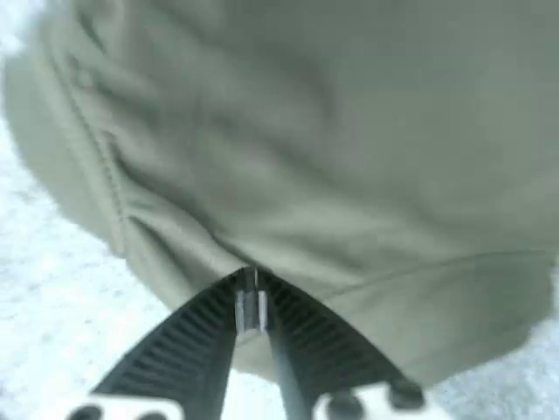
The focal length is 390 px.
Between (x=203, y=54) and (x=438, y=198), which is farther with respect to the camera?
(x=438, y=198)

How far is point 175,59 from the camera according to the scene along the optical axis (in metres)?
0.138

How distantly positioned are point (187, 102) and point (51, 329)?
12.2 centimetres

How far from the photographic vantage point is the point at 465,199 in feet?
0.524

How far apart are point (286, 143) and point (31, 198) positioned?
0.099 m

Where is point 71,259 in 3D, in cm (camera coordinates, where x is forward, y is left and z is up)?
(16.3, 8.5, -2.0)

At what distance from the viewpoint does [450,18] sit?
130mm

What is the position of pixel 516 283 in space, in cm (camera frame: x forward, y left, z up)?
(17.8, -10.7, -3.2)

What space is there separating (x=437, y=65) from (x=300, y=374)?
0.373 feet

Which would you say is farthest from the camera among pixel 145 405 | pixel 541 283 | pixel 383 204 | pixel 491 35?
pixel 541 283

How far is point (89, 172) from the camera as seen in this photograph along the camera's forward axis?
0.463 ft

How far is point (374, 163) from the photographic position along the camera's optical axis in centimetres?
15.5

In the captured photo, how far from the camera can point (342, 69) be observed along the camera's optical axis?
13.9 centimetres

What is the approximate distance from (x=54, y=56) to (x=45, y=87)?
0.011 m

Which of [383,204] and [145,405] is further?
[383,204]

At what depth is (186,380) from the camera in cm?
8.5

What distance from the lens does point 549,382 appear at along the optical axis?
20.3cm

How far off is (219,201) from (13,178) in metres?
0.076

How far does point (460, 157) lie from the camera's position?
0.513ft

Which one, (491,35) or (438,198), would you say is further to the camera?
(438,198)

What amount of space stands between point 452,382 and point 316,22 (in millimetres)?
182

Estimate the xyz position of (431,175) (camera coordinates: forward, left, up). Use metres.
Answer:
(0.157, -0.061, 0.014)

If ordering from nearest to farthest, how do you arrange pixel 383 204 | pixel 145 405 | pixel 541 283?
pixel 145 405 < pixel 383 204 < pixel 541 283
